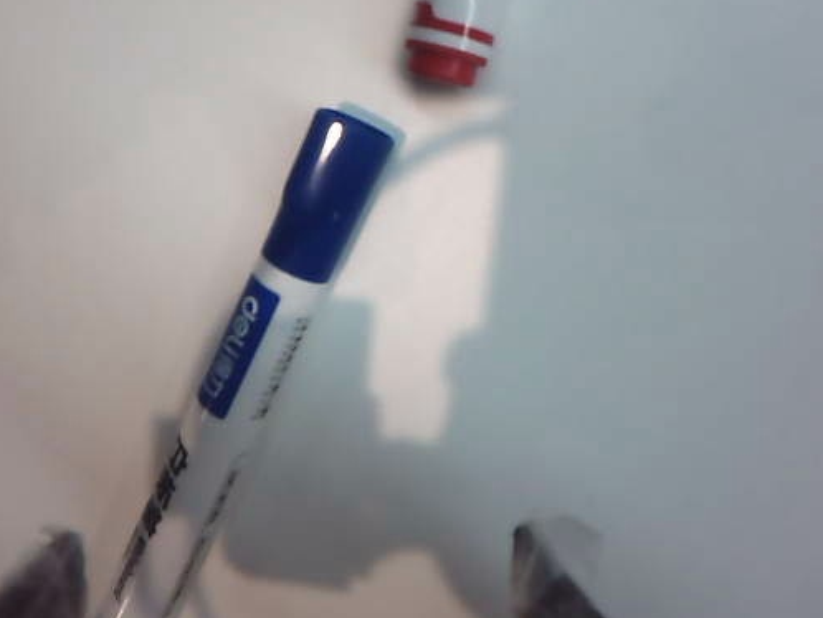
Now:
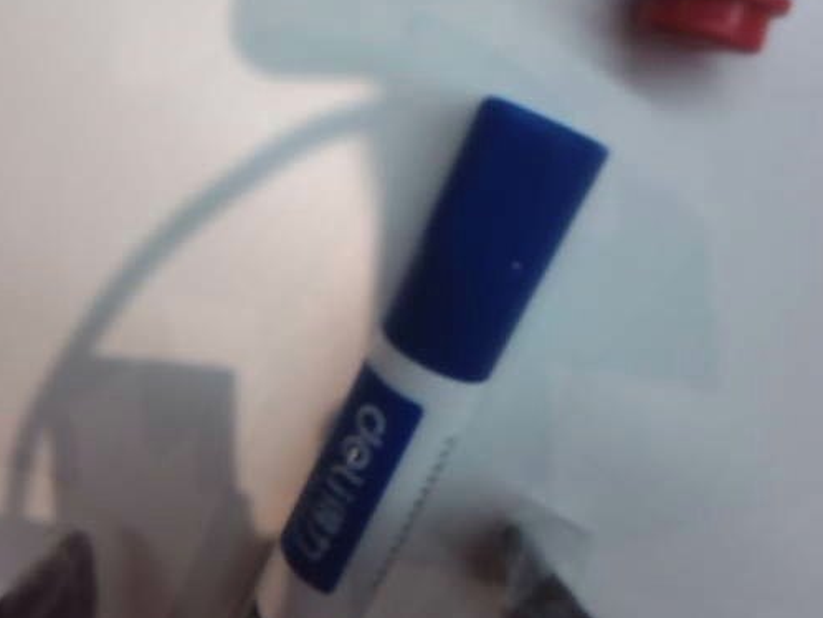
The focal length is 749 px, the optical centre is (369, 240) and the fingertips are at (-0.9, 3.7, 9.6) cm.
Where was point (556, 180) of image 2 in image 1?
[359, 156]
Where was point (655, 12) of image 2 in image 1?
[415, 63]
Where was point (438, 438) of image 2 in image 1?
[292, 317]
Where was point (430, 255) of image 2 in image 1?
[288, 204]
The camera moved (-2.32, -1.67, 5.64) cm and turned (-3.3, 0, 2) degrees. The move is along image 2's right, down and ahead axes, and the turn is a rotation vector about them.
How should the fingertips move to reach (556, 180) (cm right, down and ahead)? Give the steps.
Same point in image 1: (359, 156)
Lens distortion: small
Corrected for the turn = (359, 156) rotated by (3.3, 0, -2) degrees = (355, 112)
Shift in x = 355 − 556 = -201 px
Pixels from centre = 355 − 369 = -14 px
Depth = (focal length × move right − pixels from centre × move ahead) / shift = (749 × (-2.32) − (-14) × 5.64) / (-201) = (-1737.68 − (-78.96)) / (-201) = -1658.72 / (-201) = 8.3 cm
Right of the camera = (x − centre x) × depth / focal length = (556 − 369) × 8.3 / 749 = 2.1 cm
Down from the camera = (y − centre y) × depth / focal length = (180 − 240) × 8.3 / 749 = -0.7 cm
Offset = (right, down, depth) − fingertips = (2.1, -0.7, 8.3) − (-0.9, 3.7, 9.6) = (3.0, -4.4, -1.3) cm
Between the fingers? no
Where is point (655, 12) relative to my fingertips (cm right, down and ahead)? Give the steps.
Same point in image 1: (415, 63)
Lens distortion: small
Corrected for the turn = (415, 63) rotated by (3.3, 0, -2) degrees = (409, 15)
Shift in x = 409 − 655 = -246 px
Pixels from centre = 409 − 369 = 40 px
Depth = (focal length × move right − pixels from centre × move ahead) / shift = (749 × (-2.32) − 40 × 5.64) / (-246) = (-1737.68 − 225.6) / (-246) = -1963.28 / (-246) = 8.0 cm
Right of the camera = (x − centre x) × depth / focal length = (655 − 369) × 8.0 / 749 = 3.1 cm
Down from the camera = (y − centre y) × depth / focal length = (12 − 240) × 8.0 / 749 = -2.4 cm
Offset = (right, down, depth) − fingertips = (3.1, -2.4, 8.0) − (-0.9, 3.7, 9.6) = (4.0, -6.1, -1.6) cm
Between the fingers? no
